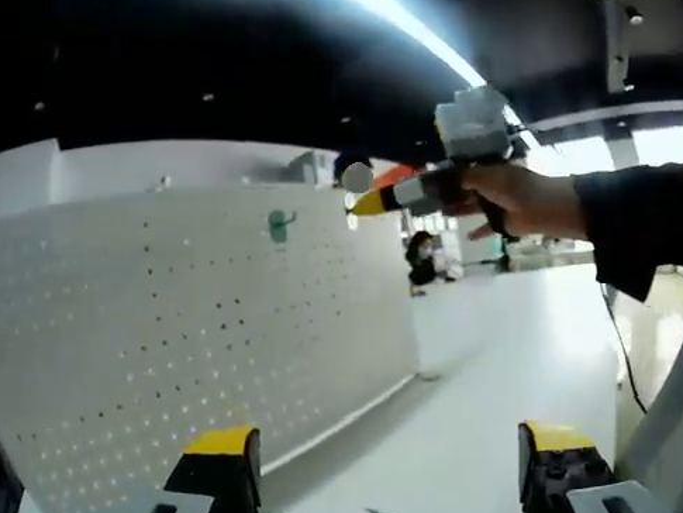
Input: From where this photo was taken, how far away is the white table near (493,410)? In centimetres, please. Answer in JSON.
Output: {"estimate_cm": 35.1}
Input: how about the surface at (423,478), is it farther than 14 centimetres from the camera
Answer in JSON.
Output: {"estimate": true}
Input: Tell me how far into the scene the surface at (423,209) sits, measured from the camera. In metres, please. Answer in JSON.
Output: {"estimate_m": 0.292}
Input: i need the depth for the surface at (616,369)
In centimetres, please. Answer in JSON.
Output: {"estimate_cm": 31.2}
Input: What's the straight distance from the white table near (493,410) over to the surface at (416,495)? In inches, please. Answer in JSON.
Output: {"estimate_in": 7.6}
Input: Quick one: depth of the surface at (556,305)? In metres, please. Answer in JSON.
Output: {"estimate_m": 0.790}
